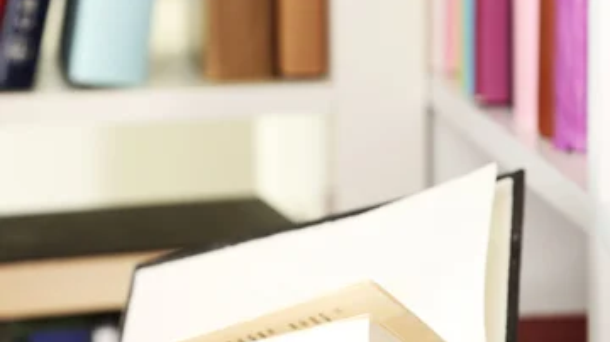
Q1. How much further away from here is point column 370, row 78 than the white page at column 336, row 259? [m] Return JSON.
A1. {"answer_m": 0.283}

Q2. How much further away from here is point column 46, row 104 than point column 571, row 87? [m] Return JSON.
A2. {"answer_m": 0.218}

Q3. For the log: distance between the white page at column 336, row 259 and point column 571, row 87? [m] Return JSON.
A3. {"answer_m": 0.127}

